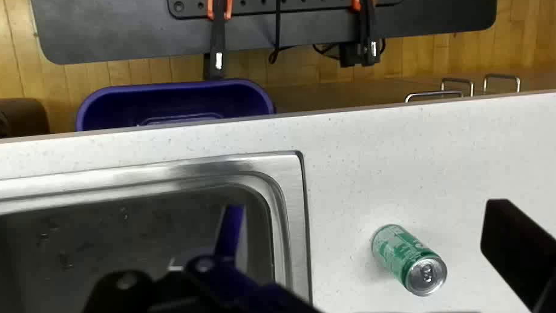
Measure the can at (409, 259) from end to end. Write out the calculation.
Real span ≈ 11.0 cm
Edge pixels: (379, 229), (438, 288)
Span in pixels = √((438 − 379)² + (288 − 229)²) = 83 px
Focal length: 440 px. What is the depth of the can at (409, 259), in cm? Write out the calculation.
Distance from the camera = focal length × real span ÷ span in pixels = 440 × 11.0 ÷ 83 = 58.3 cm
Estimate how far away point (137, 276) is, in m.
0.110
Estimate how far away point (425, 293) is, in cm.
53.9
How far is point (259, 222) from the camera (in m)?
0.610
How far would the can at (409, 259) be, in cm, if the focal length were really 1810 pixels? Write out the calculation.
Distance from the camera = focal length × real span ÷ span in pixels = 1810 × 11.0 ÷ 83 = 239.9 cm
